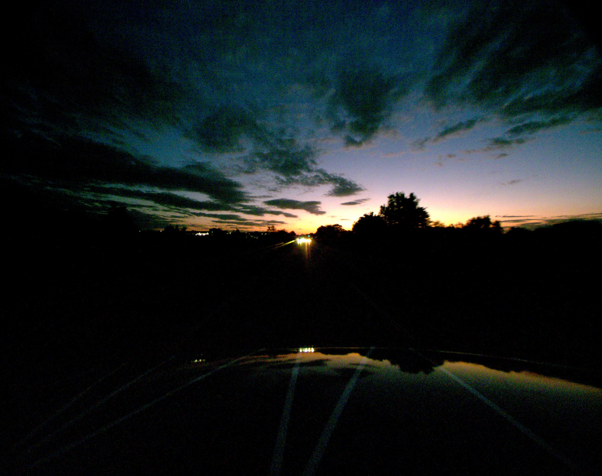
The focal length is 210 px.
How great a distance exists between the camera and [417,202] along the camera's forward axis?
4015 cm

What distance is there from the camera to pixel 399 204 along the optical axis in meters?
45.6

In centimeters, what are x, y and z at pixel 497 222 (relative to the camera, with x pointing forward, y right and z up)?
(7659, 7080, 635)

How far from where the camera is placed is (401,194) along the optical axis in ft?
144

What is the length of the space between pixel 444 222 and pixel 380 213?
1959 cm

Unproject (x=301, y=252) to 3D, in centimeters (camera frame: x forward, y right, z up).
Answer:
(2443, -10, -138)

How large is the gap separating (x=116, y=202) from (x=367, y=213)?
6541cm

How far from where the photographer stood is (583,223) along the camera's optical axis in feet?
84.1

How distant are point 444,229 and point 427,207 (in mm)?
11741

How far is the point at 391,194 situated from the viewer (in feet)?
148

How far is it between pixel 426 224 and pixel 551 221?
20061mm

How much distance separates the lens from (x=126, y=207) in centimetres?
4613

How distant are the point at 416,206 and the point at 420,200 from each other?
2067 mm

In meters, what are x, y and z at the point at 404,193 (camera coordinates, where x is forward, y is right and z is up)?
(44.67, 21.61, 9.92)

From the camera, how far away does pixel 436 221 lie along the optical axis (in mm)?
33639

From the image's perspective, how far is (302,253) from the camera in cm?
2225

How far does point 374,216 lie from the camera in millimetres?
62459
